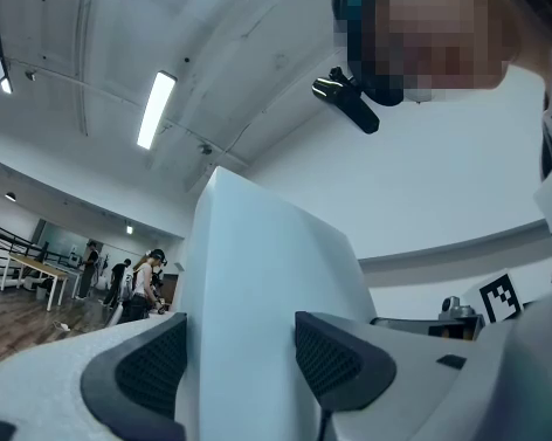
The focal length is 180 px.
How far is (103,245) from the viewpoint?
3.966 metres

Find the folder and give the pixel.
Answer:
(255, 317)

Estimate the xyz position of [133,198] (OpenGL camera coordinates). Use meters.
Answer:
(-2.594, 0.442, -2.606)

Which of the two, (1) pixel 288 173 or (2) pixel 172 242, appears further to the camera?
(2) pixel 172 242

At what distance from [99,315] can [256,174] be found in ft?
14.493

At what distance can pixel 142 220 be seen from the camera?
264.0cm

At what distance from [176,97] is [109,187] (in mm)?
2074

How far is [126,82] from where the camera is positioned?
60.31 inches

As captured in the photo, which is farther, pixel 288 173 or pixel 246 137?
pixel 246 137

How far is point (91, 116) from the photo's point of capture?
1771 millimetres

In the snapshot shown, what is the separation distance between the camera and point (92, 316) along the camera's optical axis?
7.043 feet

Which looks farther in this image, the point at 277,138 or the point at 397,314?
the point at 277,138

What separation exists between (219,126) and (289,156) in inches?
45.75

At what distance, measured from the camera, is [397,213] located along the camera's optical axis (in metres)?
0.981

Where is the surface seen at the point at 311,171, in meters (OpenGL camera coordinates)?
(0.334, 0.450, -1.623)

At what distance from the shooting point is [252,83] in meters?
1.737

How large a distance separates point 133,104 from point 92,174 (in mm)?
1789

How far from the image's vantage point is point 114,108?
1.786 meters
